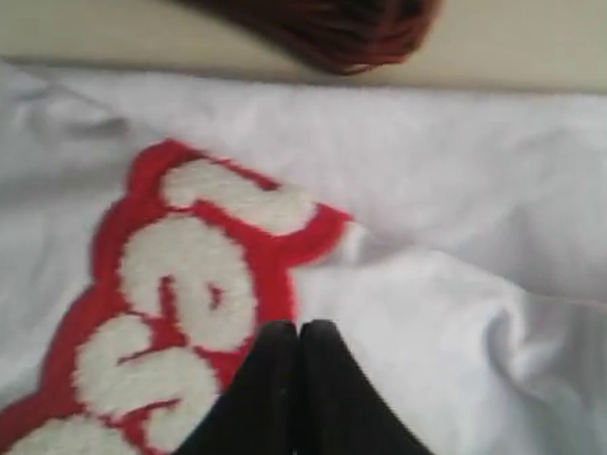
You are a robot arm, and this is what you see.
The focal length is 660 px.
the surface at x=167, y=419 depth: 0.218m.
spatial distance the surface at x=578, y=444 to the surface at x=4, y=274: 0.194m.
distance from the surface at x=66, y=406 to the surface at x=86, y=283: 0.040m.
